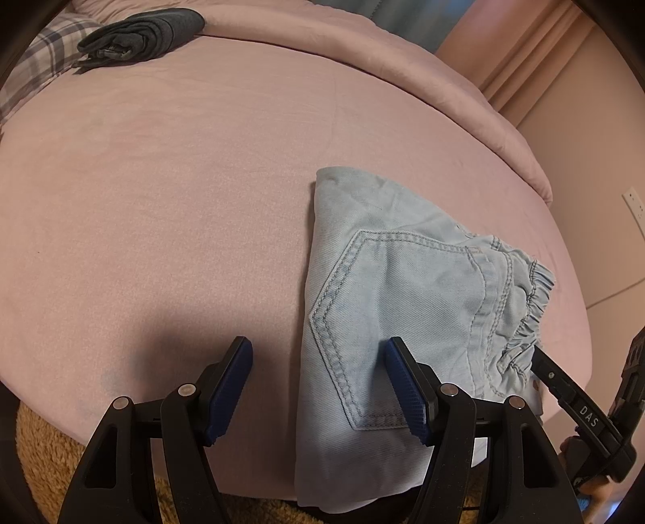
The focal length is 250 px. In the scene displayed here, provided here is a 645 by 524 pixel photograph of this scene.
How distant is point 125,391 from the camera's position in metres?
0.083

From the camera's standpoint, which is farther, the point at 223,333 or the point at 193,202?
the point at 193,202

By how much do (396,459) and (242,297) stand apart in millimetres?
116

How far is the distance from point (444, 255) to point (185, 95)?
0.300m

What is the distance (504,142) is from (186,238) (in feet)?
2.627

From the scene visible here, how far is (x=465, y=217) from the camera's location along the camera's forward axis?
10.05 inches

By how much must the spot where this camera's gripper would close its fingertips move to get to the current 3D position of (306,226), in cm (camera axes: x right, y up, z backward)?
(-0.7, 6.5, -3.4)

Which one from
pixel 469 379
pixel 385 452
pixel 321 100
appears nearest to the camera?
pixel 385 452

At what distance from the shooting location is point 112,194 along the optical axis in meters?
0.124

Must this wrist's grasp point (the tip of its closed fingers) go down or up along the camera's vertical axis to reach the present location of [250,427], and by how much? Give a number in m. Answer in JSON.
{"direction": "down", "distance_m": 0.039}

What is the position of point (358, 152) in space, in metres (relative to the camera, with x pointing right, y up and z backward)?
(0.042, 0.124, -0.233)

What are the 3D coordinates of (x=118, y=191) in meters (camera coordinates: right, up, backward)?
(-0.140, 0.057, -0.126)

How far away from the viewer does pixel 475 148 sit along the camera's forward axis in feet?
1.455

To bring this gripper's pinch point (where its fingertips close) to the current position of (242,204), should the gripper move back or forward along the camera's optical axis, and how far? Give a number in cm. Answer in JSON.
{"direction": "forward", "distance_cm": 2.5}

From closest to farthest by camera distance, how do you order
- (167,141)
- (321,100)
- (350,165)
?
(167,141) < (350,165) < (321,100)

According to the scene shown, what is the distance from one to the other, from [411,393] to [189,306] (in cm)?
10.9

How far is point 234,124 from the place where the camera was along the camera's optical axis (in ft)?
0.634

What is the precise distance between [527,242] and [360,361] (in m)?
0.424

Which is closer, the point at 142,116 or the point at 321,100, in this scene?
the point at 142,116

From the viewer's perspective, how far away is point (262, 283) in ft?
0.439

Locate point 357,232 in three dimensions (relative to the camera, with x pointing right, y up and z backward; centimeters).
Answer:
(2.3, 2.3, -13.9)

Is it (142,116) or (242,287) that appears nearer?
(242,287)

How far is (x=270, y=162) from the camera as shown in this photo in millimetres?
184

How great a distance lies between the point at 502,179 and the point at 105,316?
674mm

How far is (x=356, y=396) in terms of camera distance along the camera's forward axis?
10.4cm

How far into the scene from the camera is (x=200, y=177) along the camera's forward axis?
15.5cm

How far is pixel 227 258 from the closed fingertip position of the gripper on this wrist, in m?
0.066
